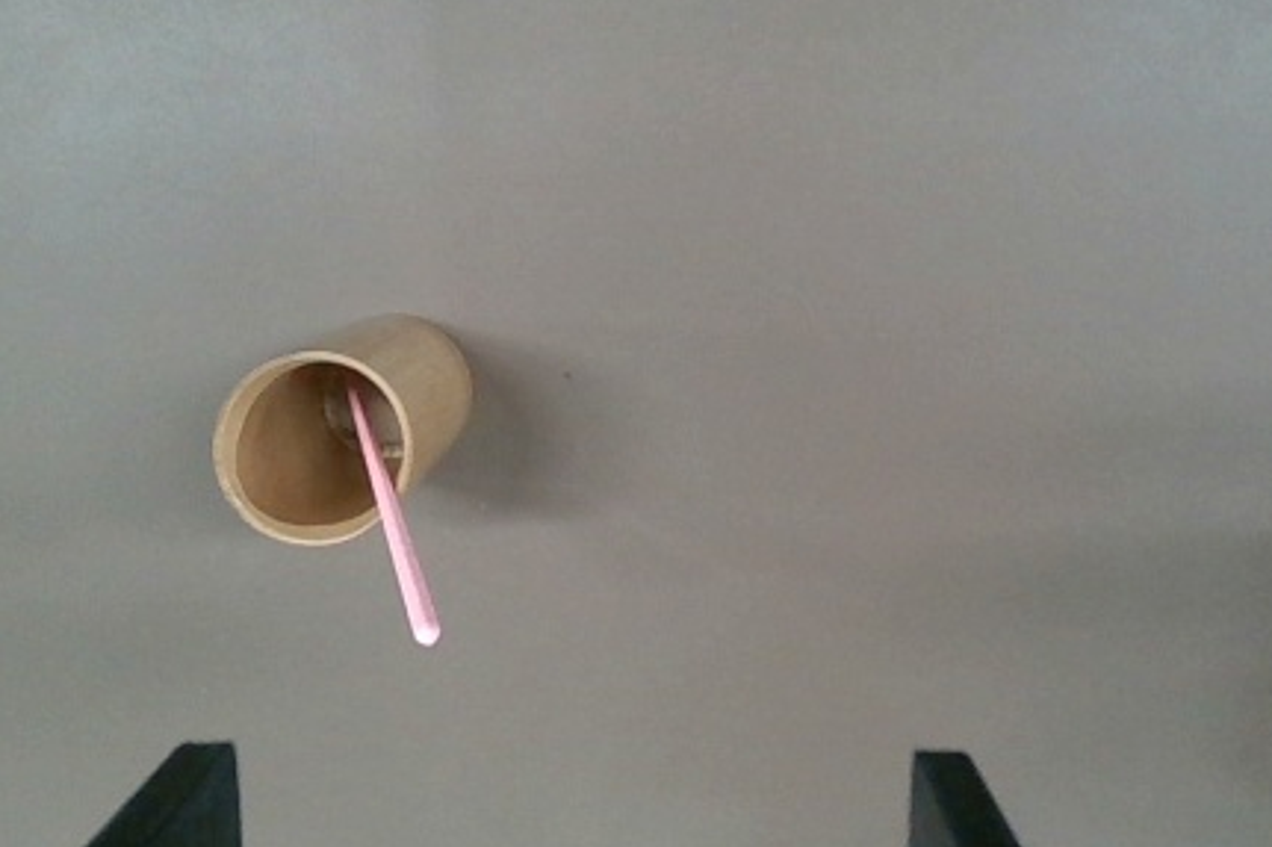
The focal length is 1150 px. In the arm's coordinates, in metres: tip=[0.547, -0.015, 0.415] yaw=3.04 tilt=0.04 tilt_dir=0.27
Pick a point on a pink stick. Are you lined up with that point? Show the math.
Pink stick: pixel (423, 615)
Going straight down, the gripper lands at: (665, 372)
Error right in the image ~ -0.081 m
Error up in the image ~ -0.061 m
Image right, in the arm's axes = (cos(yaw), sin(yaw)) = (cos(3.04), sin(3.04)) = (-0.995, 0.101)
Image up, in the arm's axes = (-sin(yaw), cos(yaw)) = (-0.101, -0.995)
Move = error right * image right + error up * image up = -0.081 * (-0.995, 0.101) + (-0.061) * (-0.101, -0.995) = (0.087, 0.053) m
Goal = tip + move = (0.547, -0.015) + (0.087, 0.053) = (0.634, 0.038) m
Length of the move = sqrt(0.087**2 + 0.053**2) = 0.102 m
Lined up (within 0.02 m)? 0.102 >= 0.02, so no
